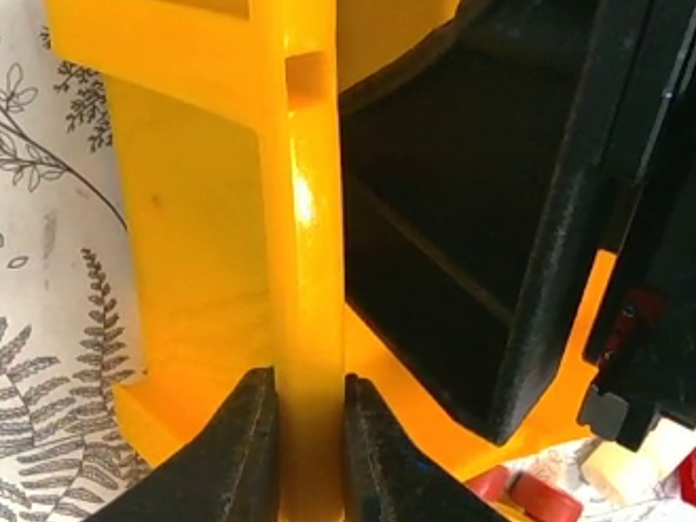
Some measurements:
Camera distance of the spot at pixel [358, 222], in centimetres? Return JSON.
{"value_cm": 15.3}

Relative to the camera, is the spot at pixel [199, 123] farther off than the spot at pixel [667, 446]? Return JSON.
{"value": false}

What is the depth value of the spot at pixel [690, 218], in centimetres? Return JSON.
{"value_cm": 10.8}

